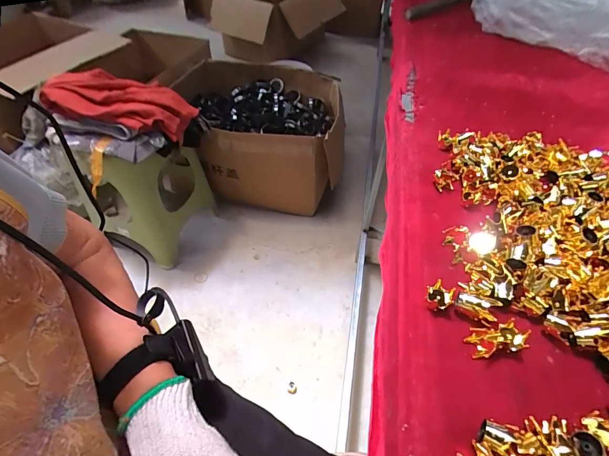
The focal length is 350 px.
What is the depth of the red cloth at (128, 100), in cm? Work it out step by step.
Opposite edges: (44, 83), (195, 117)
Real span ≈ 42.3 cm
Apparent span = √((195 - 44)² + (117 - 83)²) = 155 px
Distance = focal length · real span / apparent span = 350 · 42.3 / 155 = 95.5 cm
